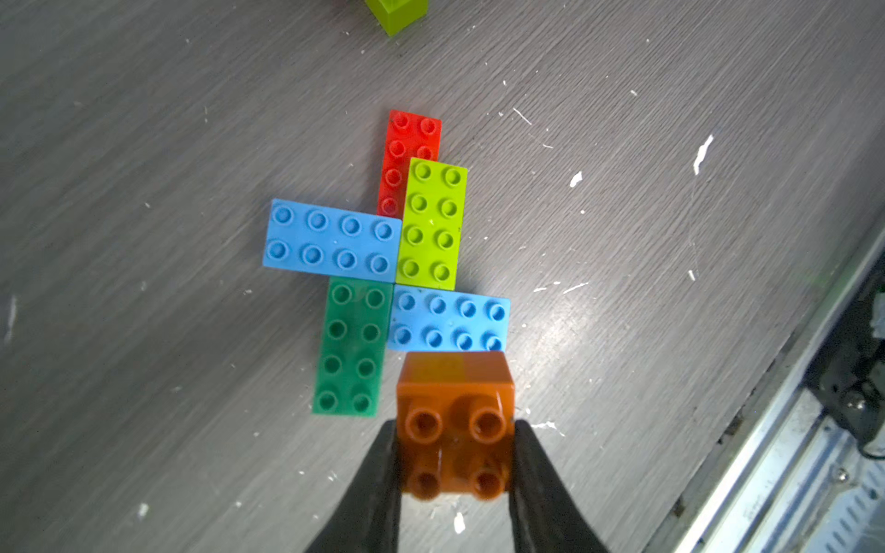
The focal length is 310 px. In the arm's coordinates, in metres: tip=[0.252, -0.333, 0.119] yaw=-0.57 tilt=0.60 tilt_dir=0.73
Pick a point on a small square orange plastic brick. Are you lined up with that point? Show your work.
Small square orange plastic brick: pixel (455, 383)
Spot straight below the gripper: (450, 440)
Offset right in the image ≈ -0.001 m
Offset up in the image ≈ 0.021 m
Image right, in the arm's axes = (cos(yaw), sin(yaw)) = (cos(-0.57), sin(-0.57)) = (0.842, -0.540)
Image up, in the arm's axes = (-sin(yaw), cos(yaw)) = (0.540, 0.842)
Move = offset right · image right + offset up · image up = -0.001 · (0.842, -0.540) + 0.021 · (0.540, 0.842) = (0.010, 0.018) m
Goal = tip + move = (0.252, -0.333) + (0.010, 0.018) = (0.262, -0.315) m
Length of the move = √(0.010² + 0.018²) = 0.021 m
Lined up (within 0.02 m)? 0.021 ≥ 0.02, so no
